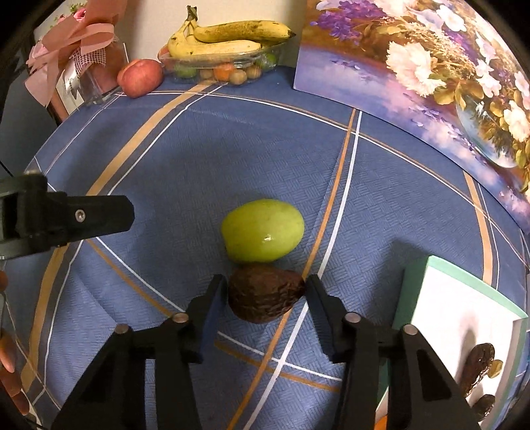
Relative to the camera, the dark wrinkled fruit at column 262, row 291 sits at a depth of 9.9cm.
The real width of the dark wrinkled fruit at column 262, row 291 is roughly 3.8cm.
